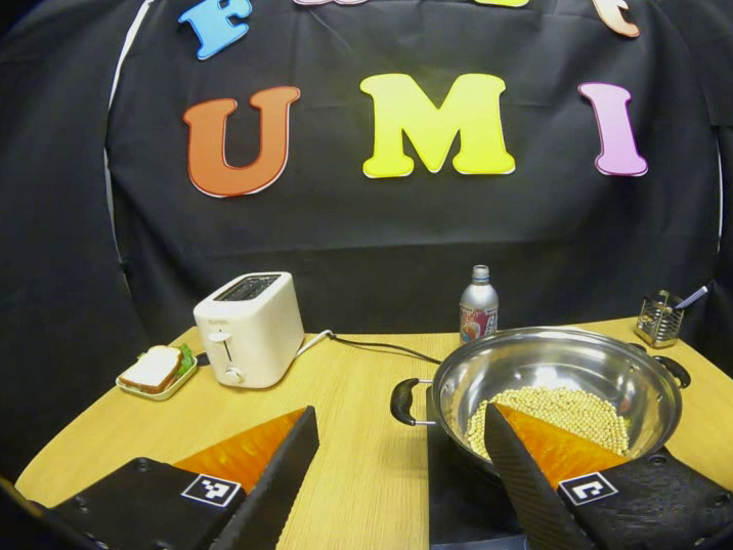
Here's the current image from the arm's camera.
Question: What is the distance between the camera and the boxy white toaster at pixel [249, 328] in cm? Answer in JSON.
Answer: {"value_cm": 45.9}

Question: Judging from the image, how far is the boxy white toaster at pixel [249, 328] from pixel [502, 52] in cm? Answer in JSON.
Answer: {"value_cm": 89.4}

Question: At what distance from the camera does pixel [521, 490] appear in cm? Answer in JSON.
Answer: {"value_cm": 7.2}

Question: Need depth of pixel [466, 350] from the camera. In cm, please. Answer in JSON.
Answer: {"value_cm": 35.6}

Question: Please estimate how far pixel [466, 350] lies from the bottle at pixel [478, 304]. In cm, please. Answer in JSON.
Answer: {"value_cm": 12.6}

